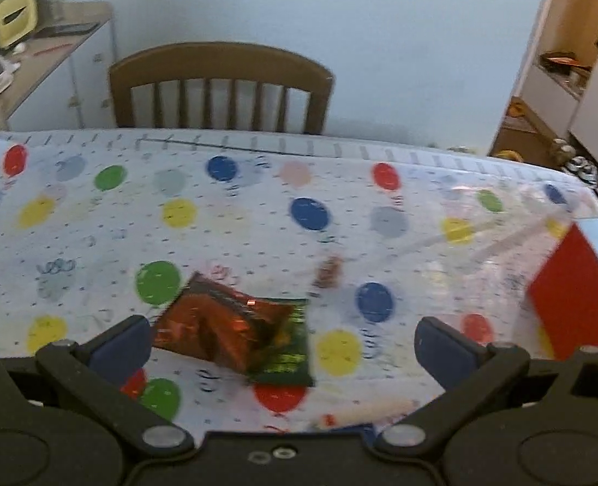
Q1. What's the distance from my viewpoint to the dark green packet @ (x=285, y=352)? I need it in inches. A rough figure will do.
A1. 12 inches from the camera.

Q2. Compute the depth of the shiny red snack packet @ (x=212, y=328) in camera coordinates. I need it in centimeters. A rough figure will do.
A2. Around 28 centimeters.

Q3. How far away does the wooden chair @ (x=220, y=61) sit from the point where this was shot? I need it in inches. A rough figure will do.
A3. I'd say 28 inches.

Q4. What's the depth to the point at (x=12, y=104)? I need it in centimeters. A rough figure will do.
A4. Looks like 50 centimeters.

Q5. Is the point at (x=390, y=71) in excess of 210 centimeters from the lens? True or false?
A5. False

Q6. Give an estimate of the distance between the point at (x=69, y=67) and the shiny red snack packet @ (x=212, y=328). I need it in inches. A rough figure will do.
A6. Roughly 28 inches.

